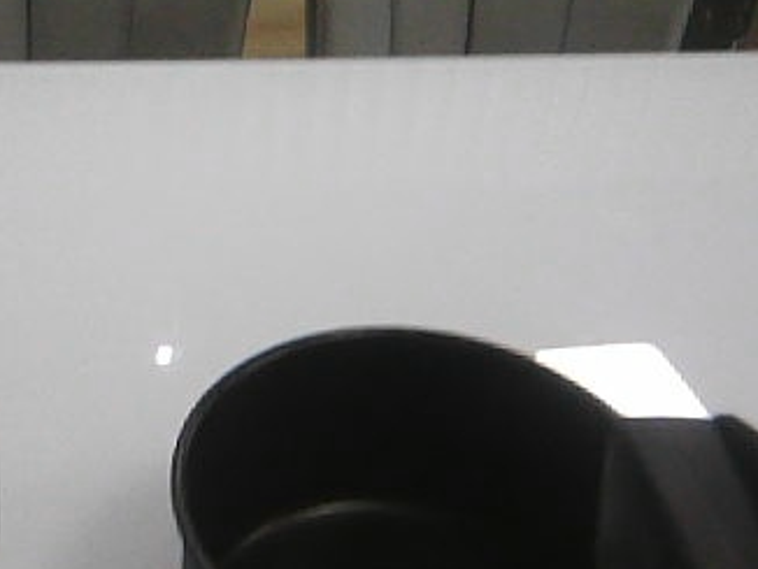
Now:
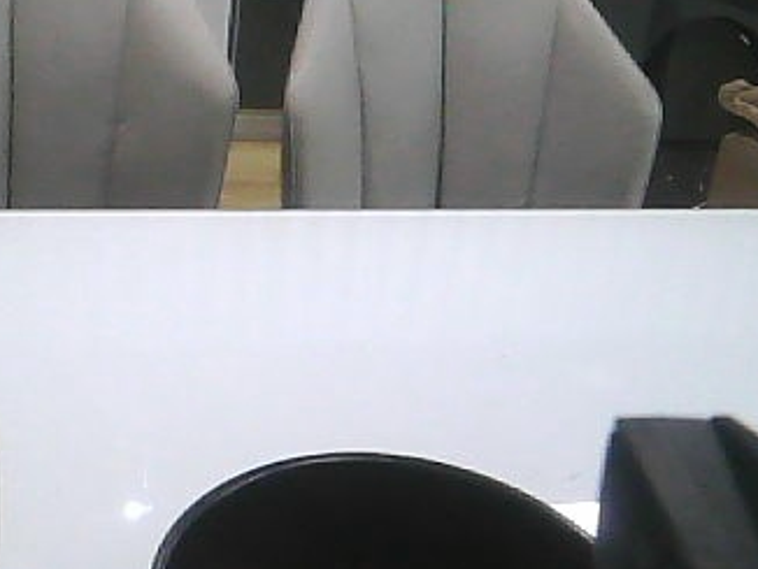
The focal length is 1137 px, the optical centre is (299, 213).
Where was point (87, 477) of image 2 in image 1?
[110, 343]
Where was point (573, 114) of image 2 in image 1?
out of view
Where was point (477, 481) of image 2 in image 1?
[503, 360]
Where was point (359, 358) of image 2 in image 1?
[384, 217]
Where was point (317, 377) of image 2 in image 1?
[342, 237]
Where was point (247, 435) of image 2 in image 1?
[271, 299]
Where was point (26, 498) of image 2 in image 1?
[51, 364]
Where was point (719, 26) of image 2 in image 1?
out of view
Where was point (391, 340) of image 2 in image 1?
[418, 197]
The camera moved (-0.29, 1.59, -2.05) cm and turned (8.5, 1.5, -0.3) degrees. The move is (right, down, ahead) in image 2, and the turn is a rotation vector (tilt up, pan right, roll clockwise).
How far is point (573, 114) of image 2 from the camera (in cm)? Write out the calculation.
Same point in image 1: out of view, so can't triangulate
Depth: about 142.3 cm
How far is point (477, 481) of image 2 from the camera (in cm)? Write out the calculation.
Same point in image 1: (503, 360)
Lens distortion: small
Corrected for the turn = (503, 360) rotated by (-8.5, -1.5, 0.3) degrees = (477, 536)
Disparity in y = 536 - 481 = 55 px
Pixels from centre = 536 - 213 = 323 px
Depth = (focal length * move down - pixels from centre * move ahead) / disparity = (1137 * 1.59 - 323 * (-2.05)) / 55 = (1807.83 - (-662.15)) / 55 = 2469.98 / 55 = 44.9 cm
